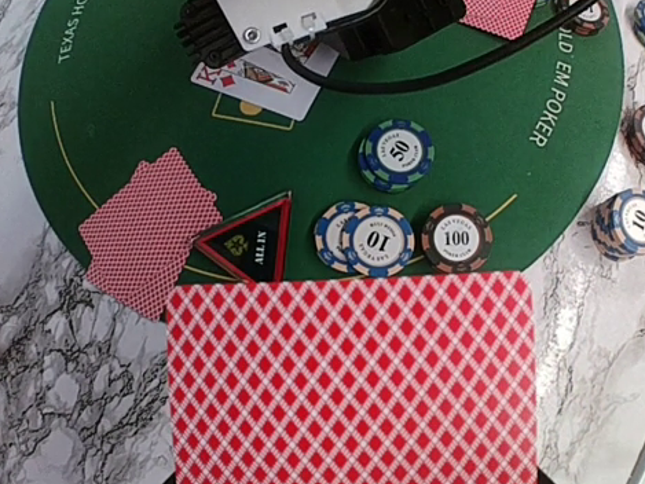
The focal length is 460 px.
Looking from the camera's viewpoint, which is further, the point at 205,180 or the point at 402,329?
the point at 205,180

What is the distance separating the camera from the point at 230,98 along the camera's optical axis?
293 mm

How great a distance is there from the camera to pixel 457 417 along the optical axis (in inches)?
2.72

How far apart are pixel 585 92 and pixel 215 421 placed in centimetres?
30.7

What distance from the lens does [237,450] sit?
0.072 meters

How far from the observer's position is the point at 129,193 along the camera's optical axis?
0.948ft

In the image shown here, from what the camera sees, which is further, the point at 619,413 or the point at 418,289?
the point at 619,413

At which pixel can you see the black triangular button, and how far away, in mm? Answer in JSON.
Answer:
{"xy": [250, 238], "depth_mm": 270}

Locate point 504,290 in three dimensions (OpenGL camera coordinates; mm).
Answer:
(29, -8, -71)

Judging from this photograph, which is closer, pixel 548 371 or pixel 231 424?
pixel 231 424

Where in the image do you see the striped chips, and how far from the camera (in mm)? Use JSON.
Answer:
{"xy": [395, 153], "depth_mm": 261}

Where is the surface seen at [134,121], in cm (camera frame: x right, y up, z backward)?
(-13.2, 8.3, -29.8)

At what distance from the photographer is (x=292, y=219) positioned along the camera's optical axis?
275mm

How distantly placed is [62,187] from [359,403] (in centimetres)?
30.3

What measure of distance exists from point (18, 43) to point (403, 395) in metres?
0.438

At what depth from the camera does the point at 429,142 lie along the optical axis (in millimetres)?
261

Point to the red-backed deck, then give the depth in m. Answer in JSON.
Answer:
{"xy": [351, 417], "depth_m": 0.071}

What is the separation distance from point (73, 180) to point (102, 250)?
0.059m

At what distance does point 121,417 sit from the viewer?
26.6 centimetres

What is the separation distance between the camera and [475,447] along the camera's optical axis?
68mm
